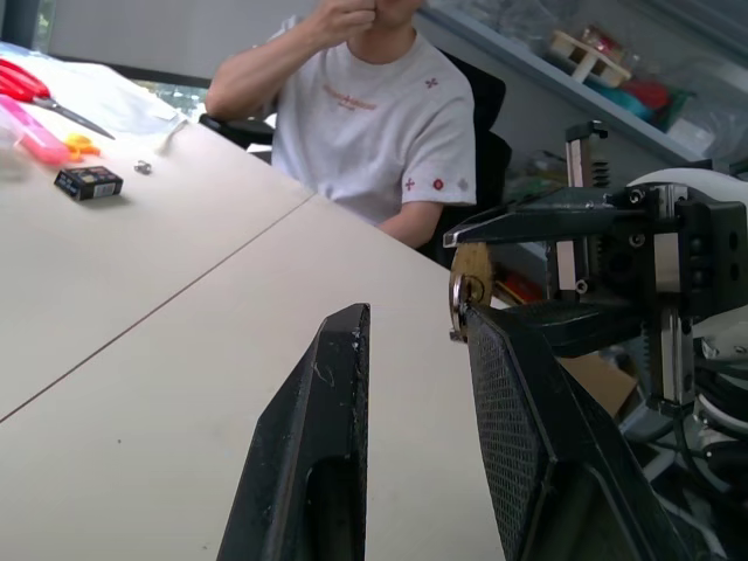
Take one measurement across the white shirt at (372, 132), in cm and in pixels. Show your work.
Actual size ≈ 38.7 cm
Opposite edges: (274, 143), (472, 121)
Size in the image = √((472 − 274)² + (143 − 121)²) = 199 px
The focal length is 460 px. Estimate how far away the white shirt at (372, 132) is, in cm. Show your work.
Depth = focal length × actual size / size in the image = 460 × 38.7 / 199 = 89.5 cm
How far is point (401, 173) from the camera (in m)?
0.88
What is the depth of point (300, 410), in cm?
6.5
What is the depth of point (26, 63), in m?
0.56
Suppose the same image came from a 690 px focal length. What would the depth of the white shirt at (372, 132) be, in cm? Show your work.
Depth = focal length × actual size / size in the image = 690 × 38.7 / 199 = 134.2 cm
